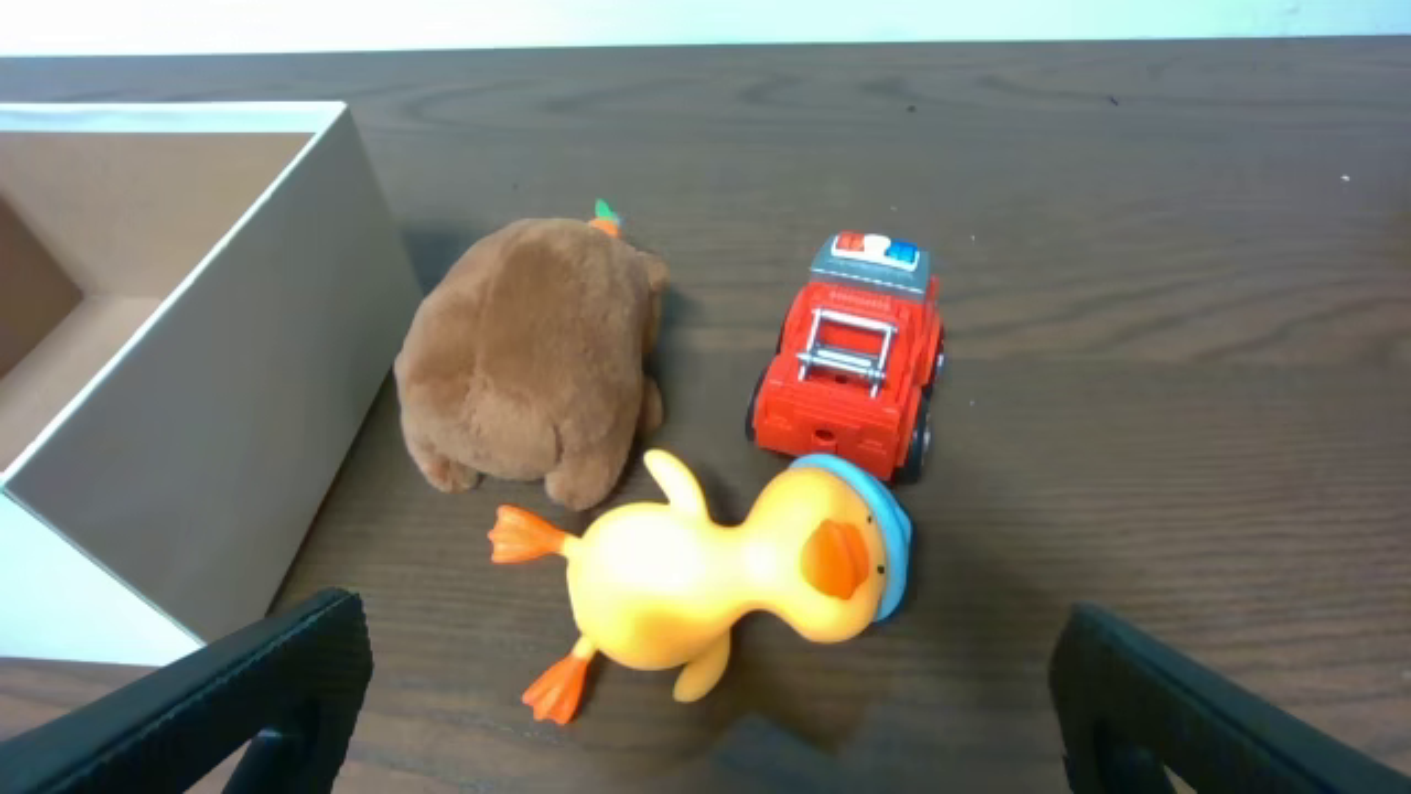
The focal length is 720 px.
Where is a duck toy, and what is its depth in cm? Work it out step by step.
Position in the image: (673, 572)
Endpoints: (573, 597), (908, 523)
Size in pixels = √((908 - 573)² + (597 - 523)²) = 343 px
Real size ≈ 10.0 cm
Distance = focal length · real size / size in pixels = 720 · 10.0 / 343 = 21.0 cm
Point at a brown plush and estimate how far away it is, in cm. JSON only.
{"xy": [525, 393], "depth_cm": 23.1}
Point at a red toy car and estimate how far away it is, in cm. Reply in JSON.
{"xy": [841, 404], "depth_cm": 23.2}
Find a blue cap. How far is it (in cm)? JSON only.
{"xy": [894, 526], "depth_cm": 21.1}
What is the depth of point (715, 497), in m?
0.27
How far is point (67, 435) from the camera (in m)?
0.17
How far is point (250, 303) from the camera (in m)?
0.23
